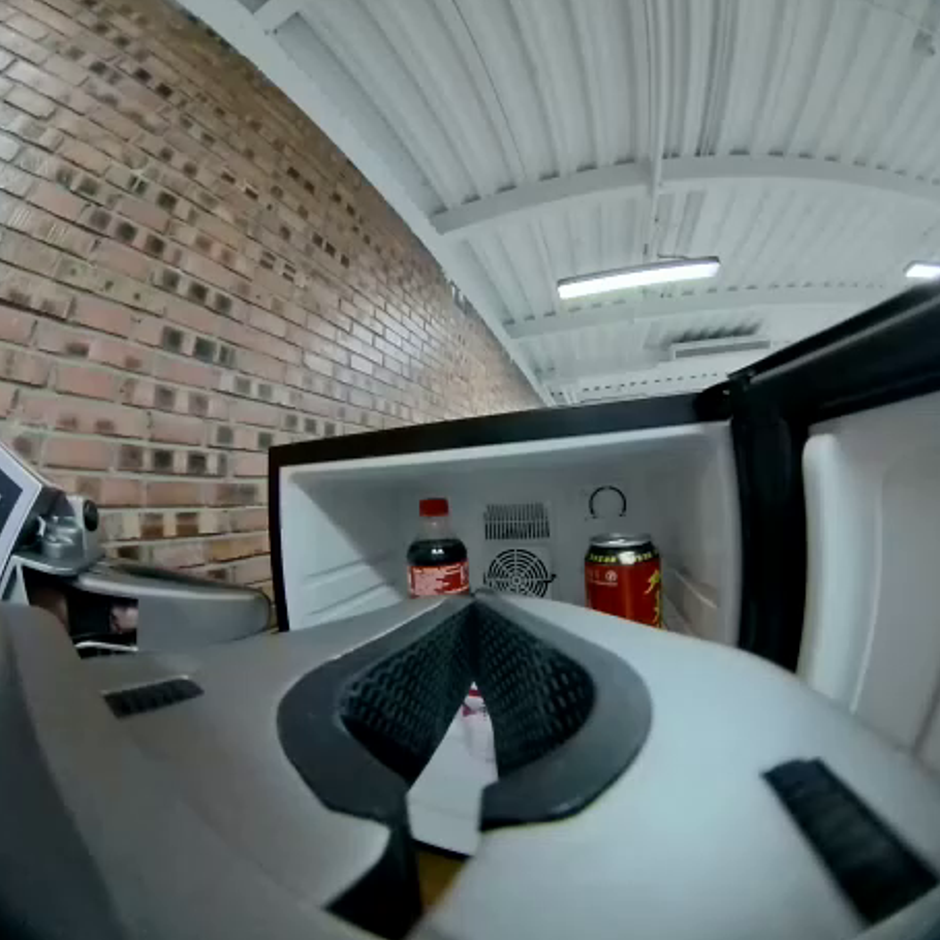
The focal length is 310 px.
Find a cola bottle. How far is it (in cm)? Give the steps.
Location: (434, 550)
Edge pixels: (410, 547), (463, 547)
Size in pixels = 463 - 410 = 53 px
Real size ~ 5.2 cm
Distance from the camera = focal length * real size / size in pixels = 310 * 5.2 / 53 = 30.4 cm
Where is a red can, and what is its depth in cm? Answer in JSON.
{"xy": [624, 579], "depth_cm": 21.9}
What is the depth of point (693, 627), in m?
0.20
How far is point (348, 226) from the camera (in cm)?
91.0
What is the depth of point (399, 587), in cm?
42.0
